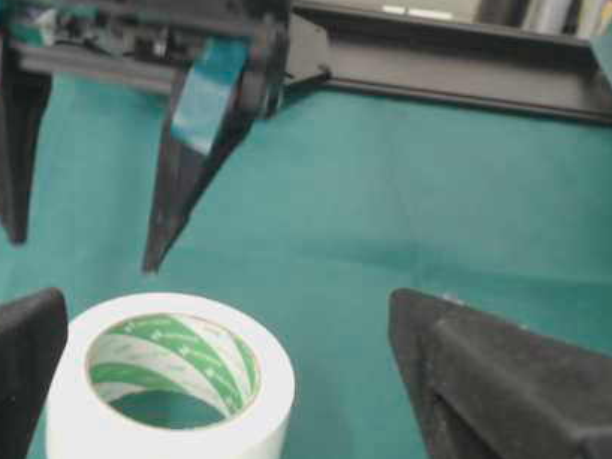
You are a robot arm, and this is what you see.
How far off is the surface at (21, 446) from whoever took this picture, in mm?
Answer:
133mm.
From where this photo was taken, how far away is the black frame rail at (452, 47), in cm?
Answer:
95.8cm.
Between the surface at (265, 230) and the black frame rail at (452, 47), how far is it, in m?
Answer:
0.414m.
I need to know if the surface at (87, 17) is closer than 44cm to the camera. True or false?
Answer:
True.
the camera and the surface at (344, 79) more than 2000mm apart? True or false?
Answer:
False.
